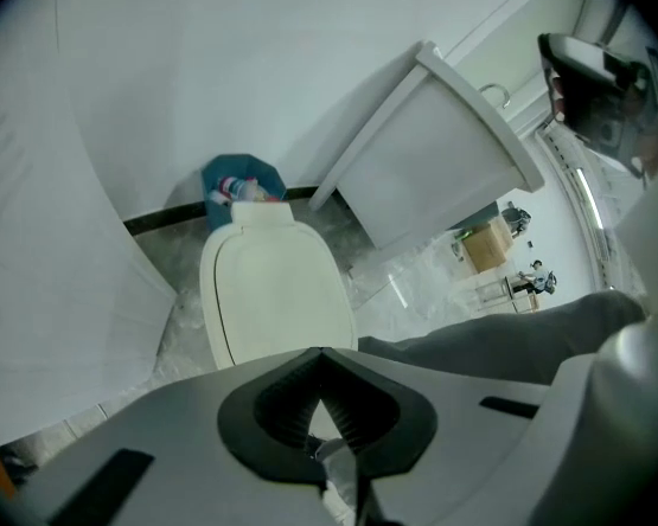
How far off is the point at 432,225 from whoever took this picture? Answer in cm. 52.9
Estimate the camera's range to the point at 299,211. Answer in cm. 82.6
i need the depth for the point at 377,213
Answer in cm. 67.3
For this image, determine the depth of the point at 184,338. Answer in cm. 42.3
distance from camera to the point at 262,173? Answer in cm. 49.0
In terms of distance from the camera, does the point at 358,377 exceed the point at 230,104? no
